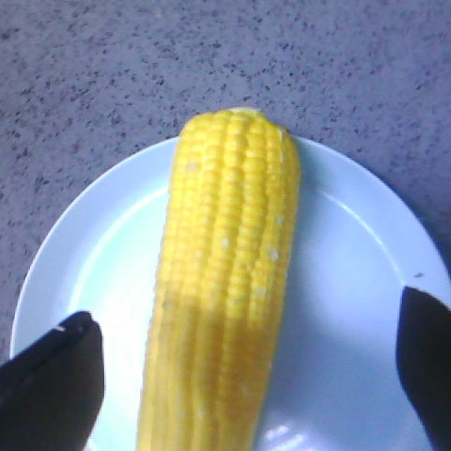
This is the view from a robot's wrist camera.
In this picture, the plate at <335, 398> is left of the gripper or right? right
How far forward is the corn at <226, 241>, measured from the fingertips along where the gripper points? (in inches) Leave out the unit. 1.9
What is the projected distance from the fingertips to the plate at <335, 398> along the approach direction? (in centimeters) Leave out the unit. 5.4
